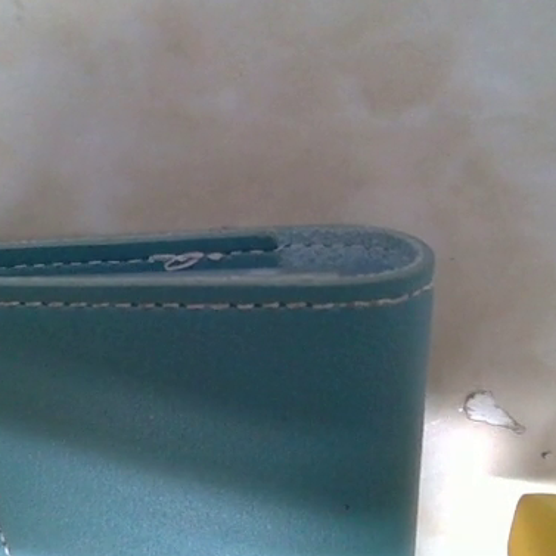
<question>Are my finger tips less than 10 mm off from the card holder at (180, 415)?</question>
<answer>Nope</answer>
